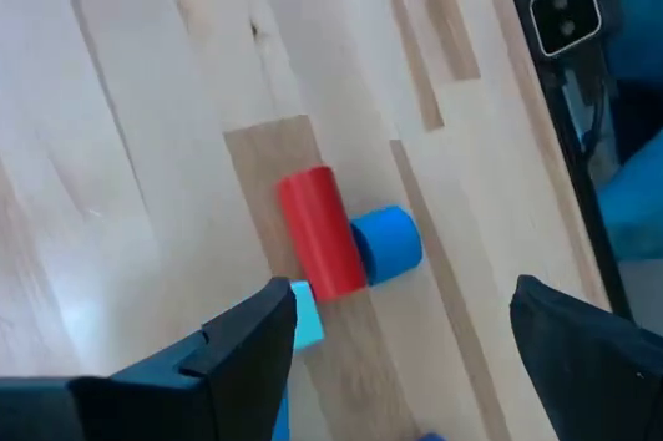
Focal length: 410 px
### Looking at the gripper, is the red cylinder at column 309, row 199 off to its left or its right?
left

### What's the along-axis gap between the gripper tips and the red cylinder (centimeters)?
around 8.5 cm

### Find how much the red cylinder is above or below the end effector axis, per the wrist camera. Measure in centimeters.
0.3 cm up

